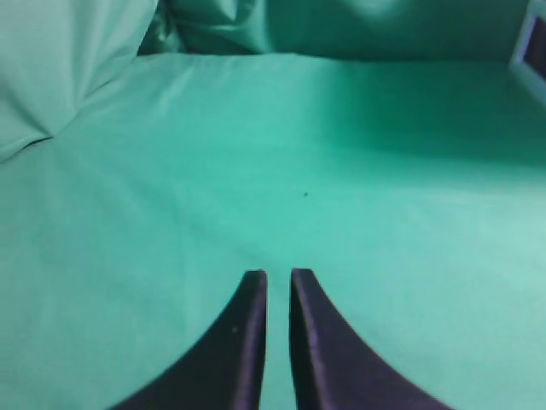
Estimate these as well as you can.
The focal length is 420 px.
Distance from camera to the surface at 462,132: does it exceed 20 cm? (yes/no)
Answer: yes
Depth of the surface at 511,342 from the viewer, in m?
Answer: 0.266 m or so.
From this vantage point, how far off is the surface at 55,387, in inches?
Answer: The surface at 55,387 sits about 9.8 in away.
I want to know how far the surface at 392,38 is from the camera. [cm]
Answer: It's roughly 68.3 cm from the lens.
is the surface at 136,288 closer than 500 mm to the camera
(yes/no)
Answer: yes
